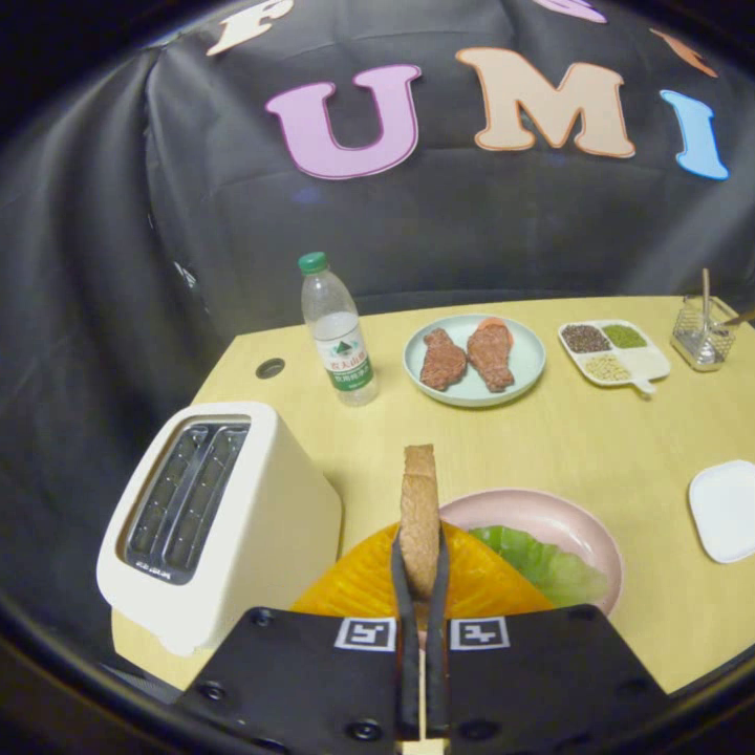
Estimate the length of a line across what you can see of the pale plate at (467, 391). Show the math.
Real size ~ 21.5 cm
Opposite edges: (404, 360), (544, 360)
Apparent size = 544 - 404 = 140 px
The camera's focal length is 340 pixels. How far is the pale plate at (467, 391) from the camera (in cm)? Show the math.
Distance = focal length * real size / apparent size = 340 * 21.5 / 140 = 52.2 cm
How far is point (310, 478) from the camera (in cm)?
28.2
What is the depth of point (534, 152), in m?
0.50
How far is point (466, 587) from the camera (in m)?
0.09
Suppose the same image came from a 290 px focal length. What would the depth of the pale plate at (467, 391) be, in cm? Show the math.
Distance = focal length * real size / apparent size = 290 * 21.5 / 140 = 44.5 cm
